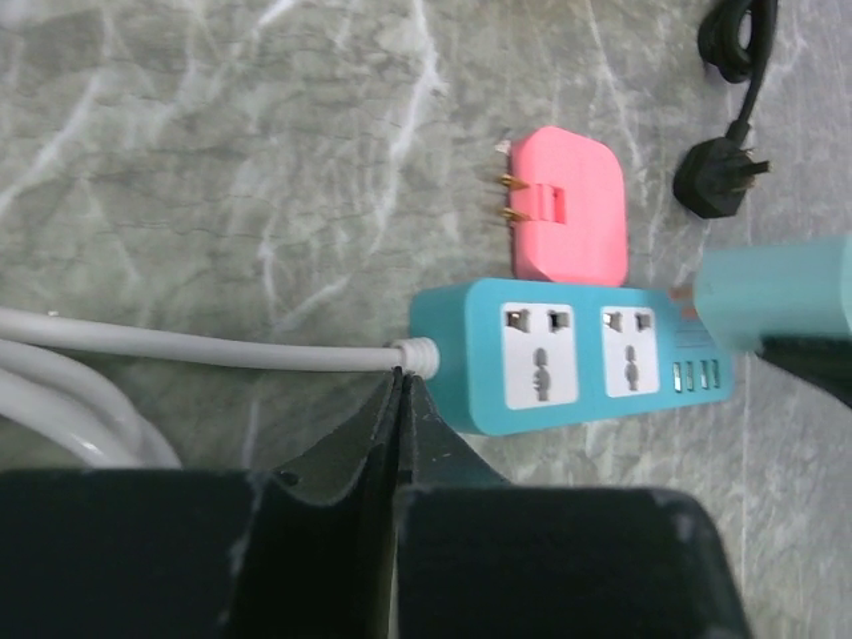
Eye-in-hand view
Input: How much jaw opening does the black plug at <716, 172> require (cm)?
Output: Around 3.7 centimetres, I'd say.
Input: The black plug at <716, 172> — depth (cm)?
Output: It's roughly 26.9 centimetres from the lens.
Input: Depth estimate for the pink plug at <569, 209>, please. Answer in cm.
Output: 20.6 centimetres or so.
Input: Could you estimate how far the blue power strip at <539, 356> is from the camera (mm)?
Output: 170 millimetres or so.
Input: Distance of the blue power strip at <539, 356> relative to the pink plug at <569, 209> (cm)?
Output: Somewhere around 6.9 centimetres.
